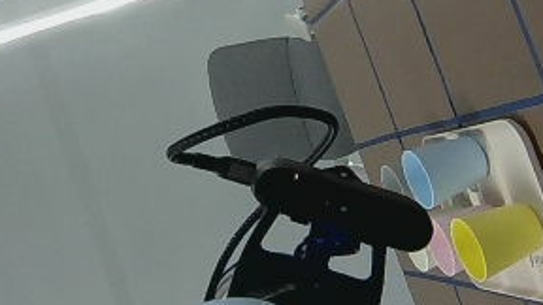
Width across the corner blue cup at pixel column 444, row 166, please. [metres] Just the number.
0.069
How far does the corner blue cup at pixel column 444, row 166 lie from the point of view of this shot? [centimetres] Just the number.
104.3
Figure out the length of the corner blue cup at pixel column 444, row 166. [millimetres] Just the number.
106
